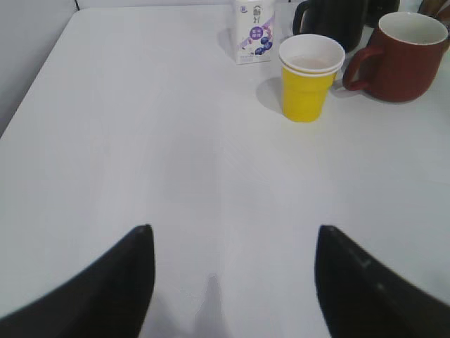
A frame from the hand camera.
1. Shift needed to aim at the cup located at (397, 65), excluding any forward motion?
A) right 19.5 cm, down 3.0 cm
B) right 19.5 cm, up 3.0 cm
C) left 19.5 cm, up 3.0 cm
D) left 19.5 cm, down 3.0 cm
B
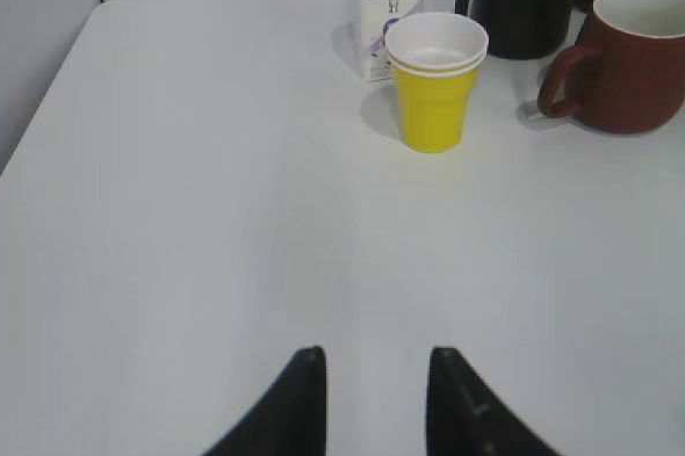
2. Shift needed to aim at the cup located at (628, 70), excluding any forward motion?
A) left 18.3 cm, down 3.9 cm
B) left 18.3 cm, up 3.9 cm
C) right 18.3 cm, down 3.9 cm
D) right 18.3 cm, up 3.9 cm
D
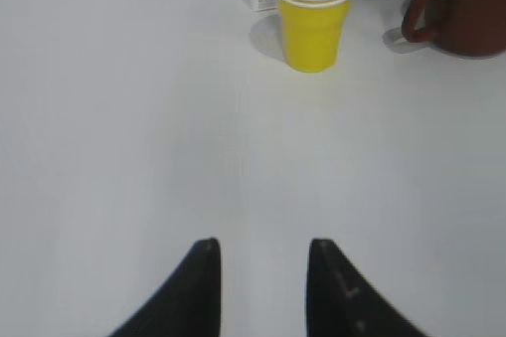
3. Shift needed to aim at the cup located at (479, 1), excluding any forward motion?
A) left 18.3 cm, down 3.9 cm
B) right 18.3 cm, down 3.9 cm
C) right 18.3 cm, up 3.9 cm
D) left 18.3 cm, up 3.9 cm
C
